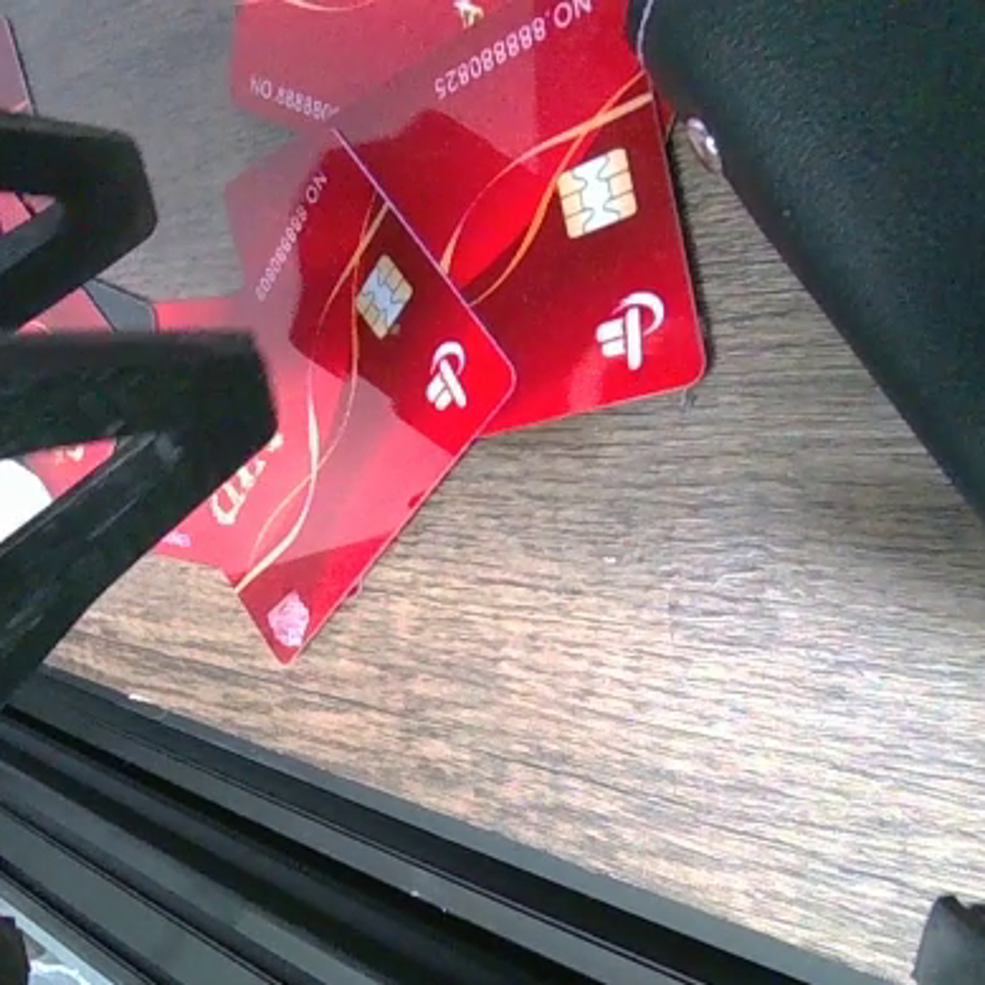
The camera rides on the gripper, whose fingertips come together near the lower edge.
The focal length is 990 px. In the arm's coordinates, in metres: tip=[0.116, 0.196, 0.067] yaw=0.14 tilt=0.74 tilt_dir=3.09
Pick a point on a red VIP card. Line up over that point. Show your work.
Red VIP card: pixel (515, 150)
Where the gripper would land: (752, 764)
Gap right in the image ≈ -0.039 m
Gap up in the image ≈ 0.080 m
Image right, in the arm's axes = (cos(yaw), sin(yaw)) = (cos(0.14), sin(0.14)) = (0.990, 0.140)
Image up, in the arm's axes = (-sin(yaw), cos(yaw)) = (-0.140, 0.990)
Move = gap right × image right + gap up × image up = -0.039 × (0.990, 0.140) + 0.080 × (-0.140, 0.990) = (-0.050, 0.074) m
New position = tip + move = (0.116, 0.196) + (-0.050, 0.074) = (0.066, 0.270) m
Length of the move = √((-0.050)² + 0.074²) = 0.089 m
Lined up before the move (within 0.02 m)? 0.089 ≥ 0.02, so no
